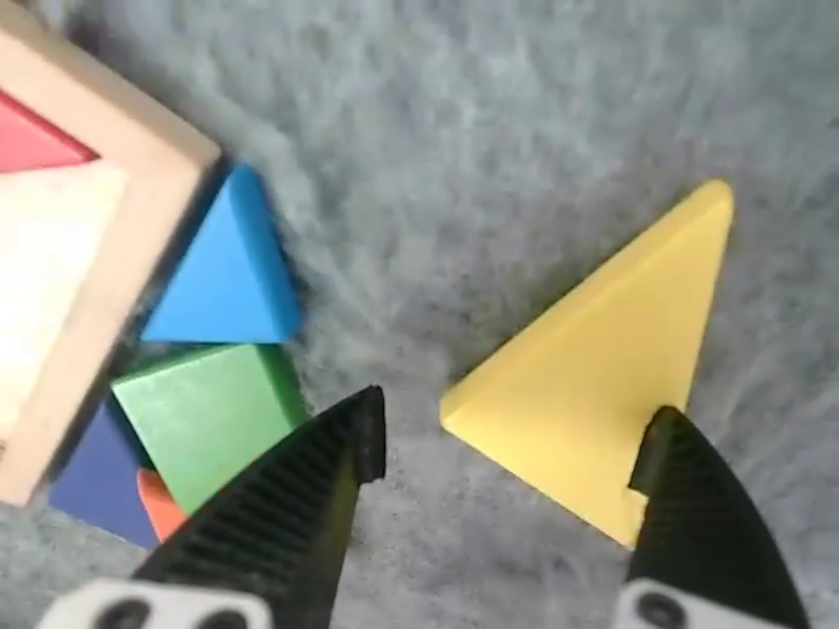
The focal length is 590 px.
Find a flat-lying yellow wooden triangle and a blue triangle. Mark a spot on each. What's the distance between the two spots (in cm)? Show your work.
Flat-lying yellow wooden triangle: at (604, 381), depth ≈ 11.3 cm
Blue triangle: at (223, 275), depth ≈ 10.9 cm
Offset across the image ≈ 7.4 cm
Depth offset = 11.3 - 10.9 = 0.4 cm
Distance = sqrt(offset across the image^2 + depth offset^2) = sqrt(7.4^2 + 0.4^2) = 7.4 cm
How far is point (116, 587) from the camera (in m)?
0.07
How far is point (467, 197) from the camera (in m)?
0.10
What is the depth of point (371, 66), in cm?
9.5
